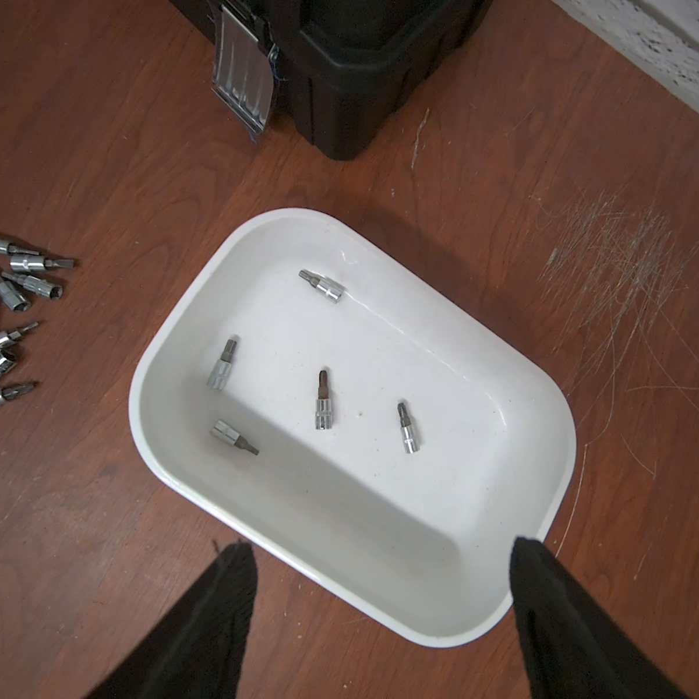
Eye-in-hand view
Q: gripper to the black toolbox at (x=352, y=54) move?? left right up down fwd back
A. left: 1.9 centimetres / up: 12.2 centimetres / forward: 17.6 centimetres
B. left: 1.9 centimetres / down: 12.2 centimetres / forward: 17.6 centimetres
A: A
